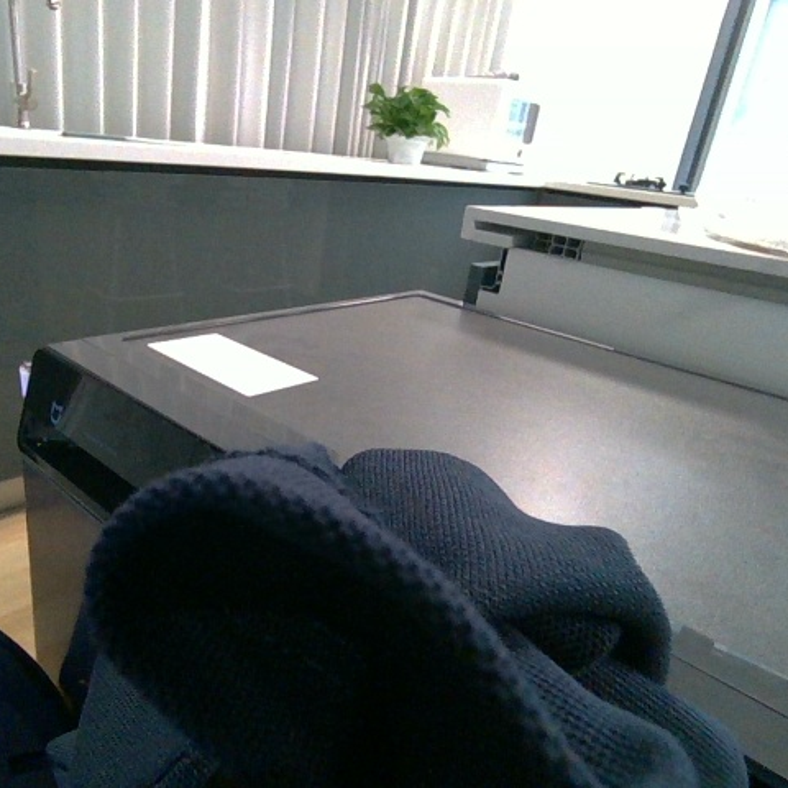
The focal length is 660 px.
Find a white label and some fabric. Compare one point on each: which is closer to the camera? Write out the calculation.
White label: at (219, 357), depth ≈ 52.9 cm
Fabric: at (521, 680), depth ≈ 6.5 cm
Comparison: 6.5 < 52.9
Closer to the camera: fabric
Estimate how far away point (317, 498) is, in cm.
6.7
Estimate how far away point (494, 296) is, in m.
0.840
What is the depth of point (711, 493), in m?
0.422
